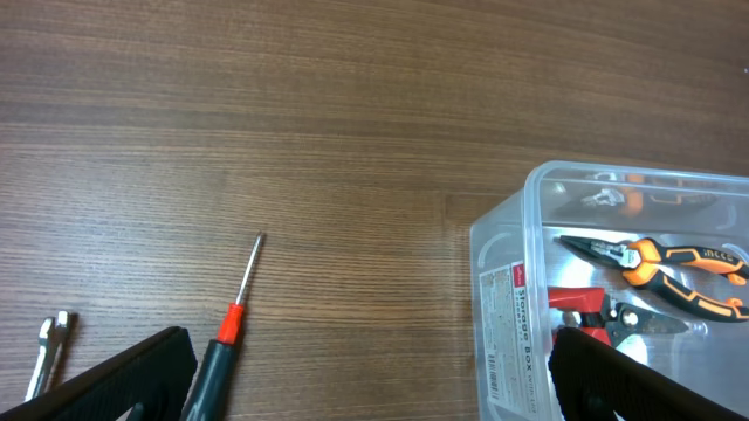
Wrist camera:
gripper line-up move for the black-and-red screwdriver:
left by 9.6cm, down by 12.2cm
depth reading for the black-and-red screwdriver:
21.6cm
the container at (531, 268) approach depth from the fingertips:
9.0cm
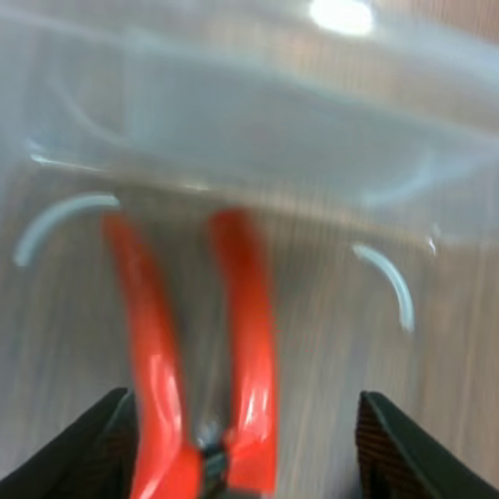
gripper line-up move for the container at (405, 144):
right by 6.3cm, up by 3.3cm
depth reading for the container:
18.3cm
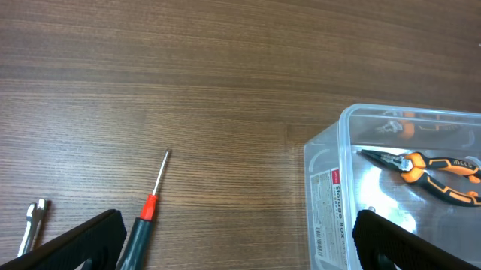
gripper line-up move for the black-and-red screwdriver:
left by 9.6cm, down by 11.6cm
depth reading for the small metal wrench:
22.1cm
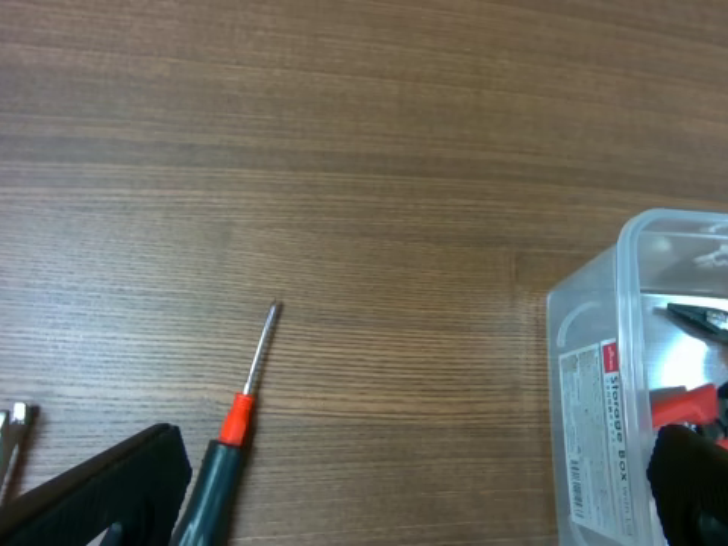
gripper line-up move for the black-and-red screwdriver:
left by 9.6cm, down by 12.2cm
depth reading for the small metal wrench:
22.1cm
